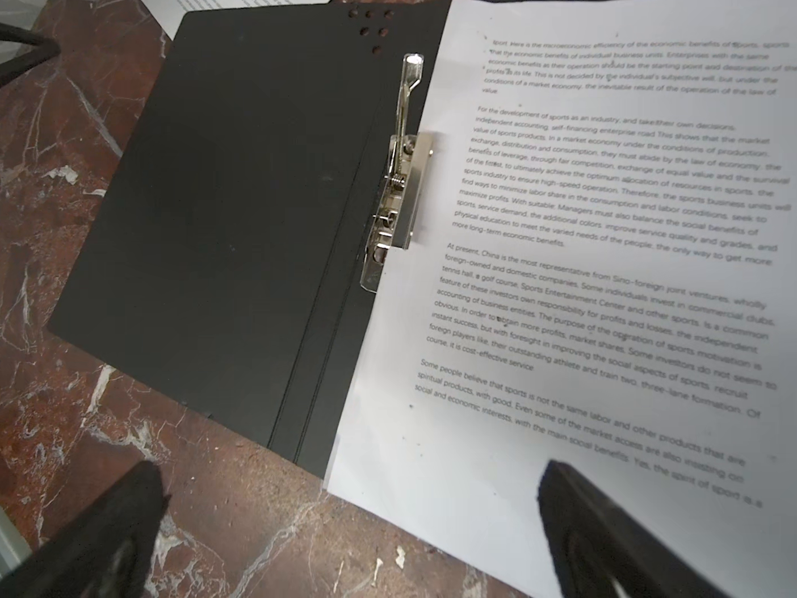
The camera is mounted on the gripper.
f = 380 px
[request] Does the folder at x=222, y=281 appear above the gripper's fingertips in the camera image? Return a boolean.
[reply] true
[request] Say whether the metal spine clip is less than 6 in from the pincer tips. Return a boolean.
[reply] false
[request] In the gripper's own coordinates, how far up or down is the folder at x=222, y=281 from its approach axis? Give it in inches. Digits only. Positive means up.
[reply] -2.0
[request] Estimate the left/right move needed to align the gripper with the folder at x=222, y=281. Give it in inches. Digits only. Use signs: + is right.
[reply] -3.4
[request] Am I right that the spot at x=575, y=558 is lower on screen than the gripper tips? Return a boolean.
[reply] true
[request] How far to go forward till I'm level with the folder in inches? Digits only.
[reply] 7.1
